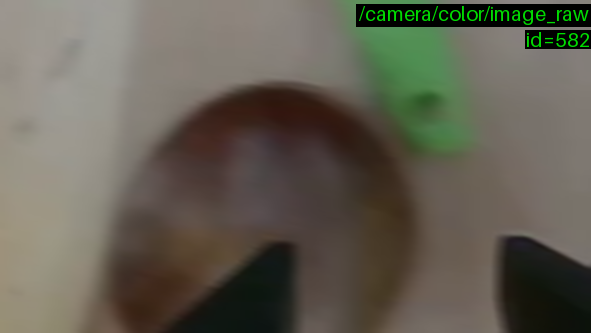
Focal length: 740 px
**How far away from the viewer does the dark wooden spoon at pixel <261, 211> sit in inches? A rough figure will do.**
Depth: 6 inches.

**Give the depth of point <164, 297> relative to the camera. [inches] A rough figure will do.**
6 inches from the camera.

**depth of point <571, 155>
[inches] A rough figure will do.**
Approximately 6 inches.

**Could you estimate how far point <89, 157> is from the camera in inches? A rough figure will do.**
Roughly 7 inches from the viewpoint.

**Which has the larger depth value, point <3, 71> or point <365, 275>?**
Point <3, 71> lies farther out.

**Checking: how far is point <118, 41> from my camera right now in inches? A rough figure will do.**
Point <118, 41> sits about 7 inches away.

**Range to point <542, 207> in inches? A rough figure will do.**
Depth: 6 inches.

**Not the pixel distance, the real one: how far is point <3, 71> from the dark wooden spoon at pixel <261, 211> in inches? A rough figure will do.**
I'd say 3 inches.

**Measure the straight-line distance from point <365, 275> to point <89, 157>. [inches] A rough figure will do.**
Close to 3 inches.

